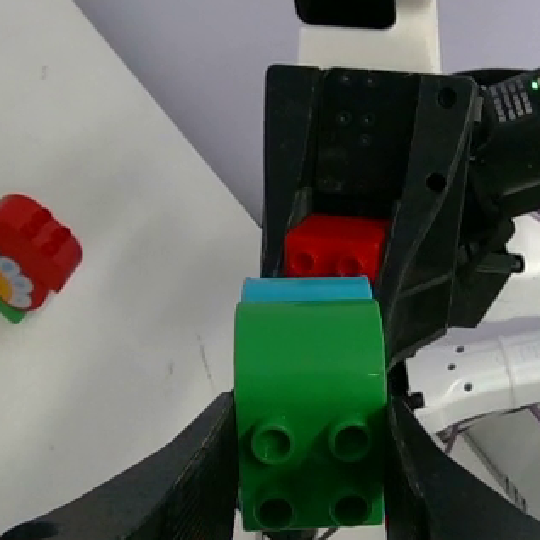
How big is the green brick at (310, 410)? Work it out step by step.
True size ~ 4.7 cm
Opposite edges: (308, 303), (314, 527)
Size in pixels = sqrt((314 - 308)**2 + (527 - 303)**2) = 224 px
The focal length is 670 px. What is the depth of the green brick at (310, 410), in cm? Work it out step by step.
Depth = focal length * true size / size in pixels = 670 * 4.7 / 224 = 14.1 cm
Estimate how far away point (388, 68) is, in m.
0.263
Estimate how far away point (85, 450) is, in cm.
45.1
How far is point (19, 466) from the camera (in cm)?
40.6
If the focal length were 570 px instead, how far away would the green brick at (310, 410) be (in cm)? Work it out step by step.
Depth = focal length * true size / size in pixels = 570 * 4.7 / 224 = 12.0 cm
